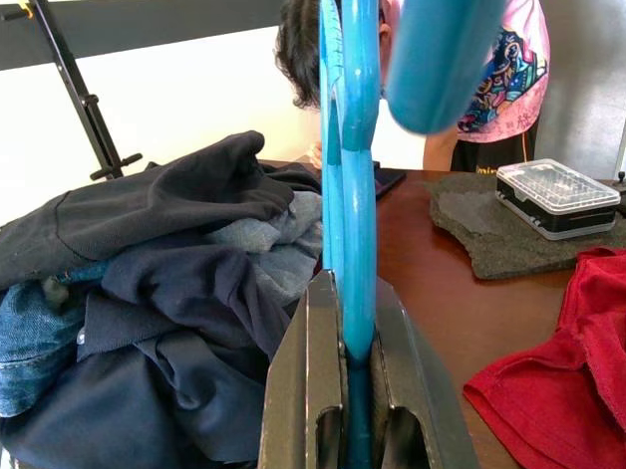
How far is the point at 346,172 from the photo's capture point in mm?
72

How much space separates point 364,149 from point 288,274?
26.0cm

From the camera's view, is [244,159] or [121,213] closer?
[121,213]

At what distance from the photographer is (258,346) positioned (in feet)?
0.83

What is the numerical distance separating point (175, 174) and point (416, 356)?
242mm

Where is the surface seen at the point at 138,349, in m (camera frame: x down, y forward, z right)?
(0.069, 0.242, -0.106)

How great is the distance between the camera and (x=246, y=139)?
339 millimetres

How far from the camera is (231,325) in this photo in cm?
24.8

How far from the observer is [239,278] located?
0.24 meters

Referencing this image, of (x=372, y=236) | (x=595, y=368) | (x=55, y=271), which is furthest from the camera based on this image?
(x=595, y=368)

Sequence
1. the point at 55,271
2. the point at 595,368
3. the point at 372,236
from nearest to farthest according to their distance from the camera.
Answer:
1. the point at 372,236
2. the point at 55,271
3. the point at 595,368

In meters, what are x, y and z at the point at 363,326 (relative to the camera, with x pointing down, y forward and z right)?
(0.017, 0.073, 0.009)

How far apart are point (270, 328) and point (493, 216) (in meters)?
0.41

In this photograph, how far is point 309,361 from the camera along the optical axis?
2.76 inches

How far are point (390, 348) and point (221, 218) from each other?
0.21 m

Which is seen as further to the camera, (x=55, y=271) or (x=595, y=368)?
(x=595, y=368)

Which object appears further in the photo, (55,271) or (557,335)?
(557,335)

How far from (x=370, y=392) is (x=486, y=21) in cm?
7.0

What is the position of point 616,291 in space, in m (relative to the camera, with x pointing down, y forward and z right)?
(0.052, 0.362, 0.275)

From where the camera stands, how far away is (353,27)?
7.0cm

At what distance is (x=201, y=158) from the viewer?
0.30 metres

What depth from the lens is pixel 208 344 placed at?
24.7 cm

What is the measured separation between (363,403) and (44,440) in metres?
0.24
